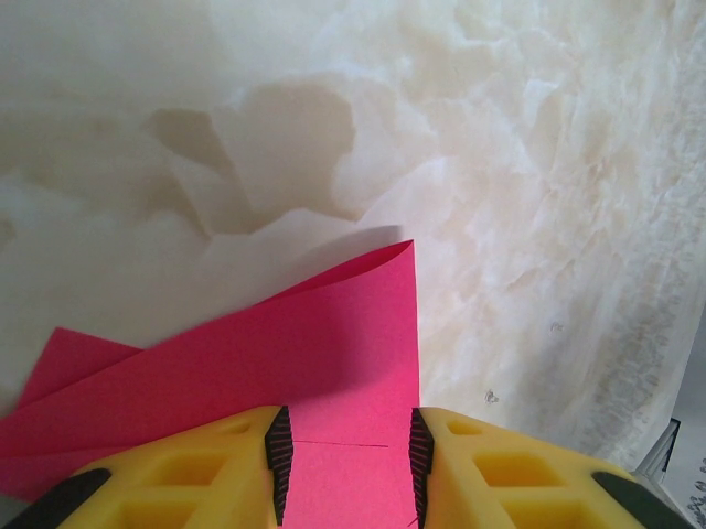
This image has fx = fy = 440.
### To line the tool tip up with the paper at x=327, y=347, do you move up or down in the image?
up

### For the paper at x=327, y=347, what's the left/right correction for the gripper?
left 0.5 cm

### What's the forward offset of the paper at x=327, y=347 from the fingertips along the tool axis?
0.8 cm

